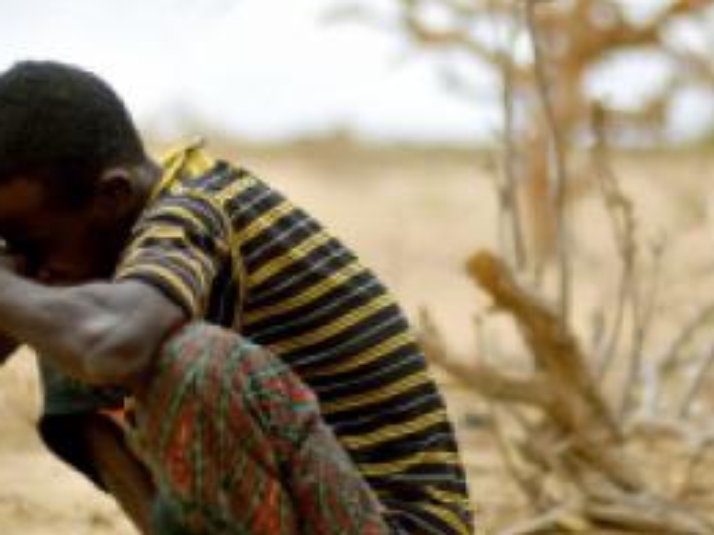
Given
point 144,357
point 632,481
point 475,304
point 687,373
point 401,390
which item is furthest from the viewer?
point 475,304

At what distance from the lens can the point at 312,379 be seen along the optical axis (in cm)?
216

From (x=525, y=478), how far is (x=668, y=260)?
6.98 meters

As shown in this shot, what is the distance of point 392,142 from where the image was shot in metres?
26.0

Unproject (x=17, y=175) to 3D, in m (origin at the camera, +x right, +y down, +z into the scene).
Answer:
(-0.44, -0.12, 2.08)

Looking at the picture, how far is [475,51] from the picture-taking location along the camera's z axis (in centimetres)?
1052

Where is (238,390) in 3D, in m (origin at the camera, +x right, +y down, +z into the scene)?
(-0.14, 0.14, 1.83)

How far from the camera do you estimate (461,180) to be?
19.8 meters

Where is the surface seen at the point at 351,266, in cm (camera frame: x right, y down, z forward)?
(-1, 0, 218)

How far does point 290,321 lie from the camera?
2136 millimetres

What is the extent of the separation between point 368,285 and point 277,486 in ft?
1.31

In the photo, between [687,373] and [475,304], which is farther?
[475,304]

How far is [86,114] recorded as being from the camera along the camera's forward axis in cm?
209

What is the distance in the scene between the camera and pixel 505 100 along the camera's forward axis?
3.78m

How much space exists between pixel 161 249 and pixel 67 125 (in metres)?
0.28

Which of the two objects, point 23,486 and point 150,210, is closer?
point 150,210

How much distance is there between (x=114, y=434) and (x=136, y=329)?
0.47 m

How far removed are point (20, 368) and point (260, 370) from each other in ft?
16.7

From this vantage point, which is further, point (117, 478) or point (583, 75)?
point (583, 75)

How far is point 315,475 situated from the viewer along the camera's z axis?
1.92 meters

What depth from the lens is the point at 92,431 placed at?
7.30 feet

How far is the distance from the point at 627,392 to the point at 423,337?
0.85 metres

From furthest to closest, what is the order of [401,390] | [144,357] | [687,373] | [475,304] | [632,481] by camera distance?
[475,304], [687,373], [632,481], [401,390], [144,357]
